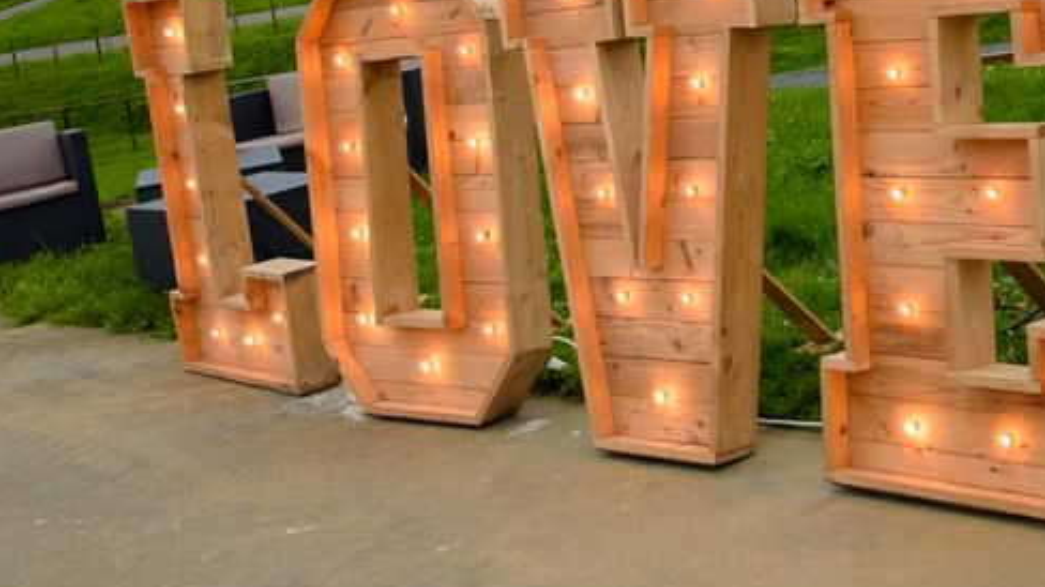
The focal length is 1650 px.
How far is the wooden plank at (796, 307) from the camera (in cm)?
610.7
